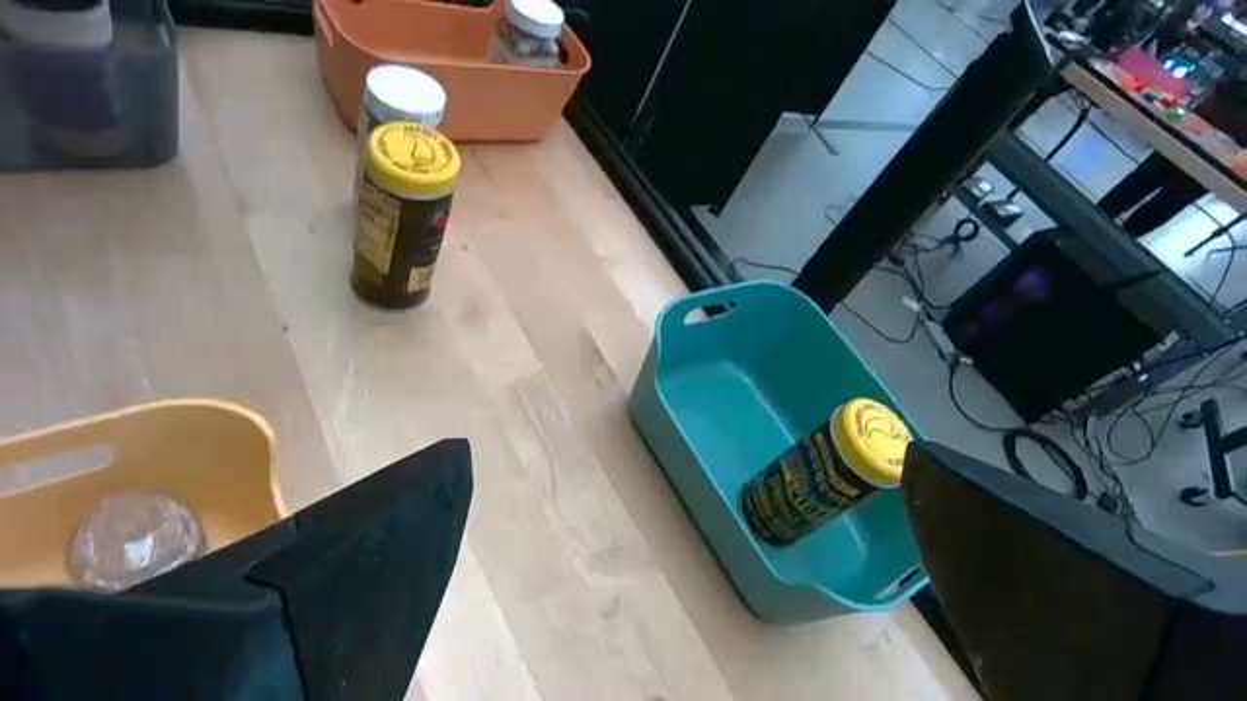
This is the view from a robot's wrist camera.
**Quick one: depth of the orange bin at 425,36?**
22.1 inches

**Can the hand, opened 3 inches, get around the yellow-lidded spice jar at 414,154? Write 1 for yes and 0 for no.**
1

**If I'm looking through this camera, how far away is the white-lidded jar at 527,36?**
19.1 inches

